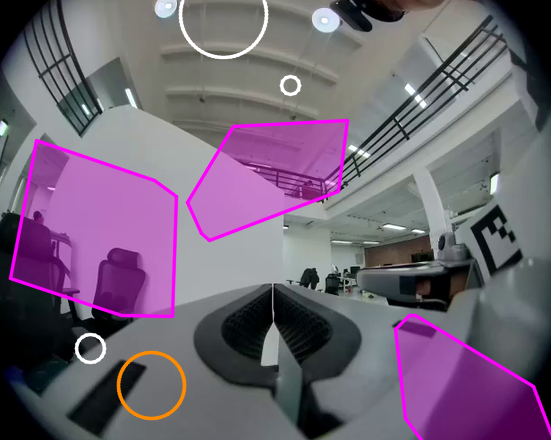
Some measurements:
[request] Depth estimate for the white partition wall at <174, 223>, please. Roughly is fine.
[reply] 1.1 m
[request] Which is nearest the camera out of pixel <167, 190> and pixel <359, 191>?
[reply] Pixel <167, 190>
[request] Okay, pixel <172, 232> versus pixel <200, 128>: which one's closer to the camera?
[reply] Pixel <172, 232>
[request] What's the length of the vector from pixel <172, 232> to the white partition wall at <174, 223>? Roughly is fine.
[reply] 0.1 m
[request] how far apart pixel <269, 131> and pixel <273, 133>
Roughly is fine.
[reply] 0.2 m
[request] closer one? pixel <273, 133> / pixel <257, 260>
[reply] Pixel <257, 260>
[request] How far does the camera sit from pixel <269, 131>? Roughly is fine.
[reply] 5.0 m
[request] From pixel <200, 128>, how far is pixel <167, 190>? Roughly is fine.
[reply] 5.2 m
